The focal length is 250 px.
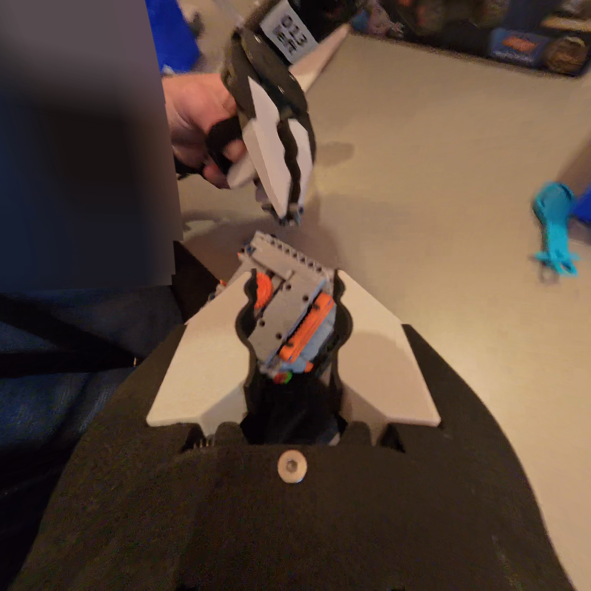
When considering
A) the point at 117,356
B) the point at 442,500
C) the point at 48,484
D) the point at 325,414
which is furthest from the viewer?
the point at 325,414

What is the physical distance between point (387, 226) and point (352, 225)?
1.54 inches

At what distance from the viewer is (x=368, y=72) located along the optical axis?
35.3cm

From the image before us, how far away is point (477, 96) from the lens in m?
0.285

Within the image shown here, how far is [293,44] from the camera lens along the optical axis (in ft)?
0.680

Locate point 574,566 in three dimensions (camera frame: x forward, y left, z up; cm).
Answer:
(16.4, -18.4, -17.9)

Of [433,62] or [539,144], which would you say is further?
[433,62]

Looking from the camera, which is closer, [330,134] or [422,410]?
[422,410]

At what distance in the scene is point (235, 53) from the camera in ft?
0.574

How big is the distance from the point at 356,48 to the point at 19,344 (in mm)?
530

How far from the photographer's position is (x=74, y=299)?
0.183 m

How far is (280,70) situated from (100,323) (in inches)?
10.07

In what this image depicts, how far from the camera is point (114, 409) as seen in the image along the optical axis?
6.3cm

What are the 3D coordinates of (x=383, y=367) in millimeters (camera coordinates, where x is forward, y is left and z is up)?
(76, -27, -22)

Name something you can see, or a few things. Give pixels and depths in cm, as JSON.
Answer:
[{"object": "brick model", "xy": [287, 319], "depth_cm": 17.3}]

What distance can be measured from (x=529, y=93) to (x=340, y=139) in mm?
202

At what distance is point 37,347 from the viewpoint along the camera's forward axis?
0.155 m

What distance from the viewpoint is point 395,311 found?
0.248 meters
